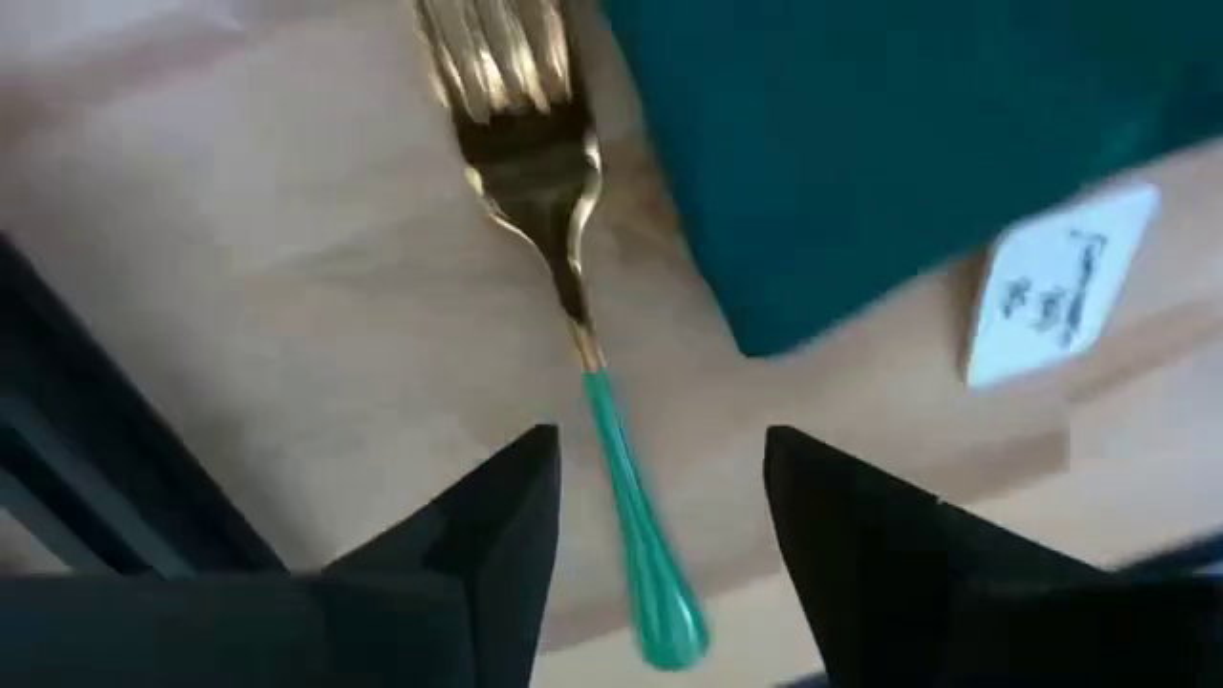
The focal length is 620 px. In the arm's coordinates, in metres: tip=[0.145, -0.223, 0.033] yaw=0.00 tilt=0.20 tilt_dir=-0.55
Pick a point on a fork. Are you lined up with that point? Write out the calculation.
Fork: pixel (557, 270)
Spot straight below the gripper: (623, 340)
Error right in the picture ≈ -0.016 m
Error up in the picture ≈ 0.022 m
Picture right, in the arm's axes = (cos(yaw), sin(yaw)) = (cos(0.00), sin(0.00)) = (1.000, 0.000)
Picture up, in the arm's axes = (-sin(yaw), cos(yaw)) = (0.000, 1.000)
Move = error right × picture right + error up × picture up = -0.016 × (1.000, 0.000) + 0.022 × (0.000, 1.000) = (-0.016, 0.022) m
Target = tip + move = (0.145, -0.223) + (-0.016, 0.022) = (0.129, -0.201) m
Distance to move = √((-0.016)² + 0.022²) = 0.027 m
Lined up (within 0.02 m)? 0.027 ≥ 0.02, so no
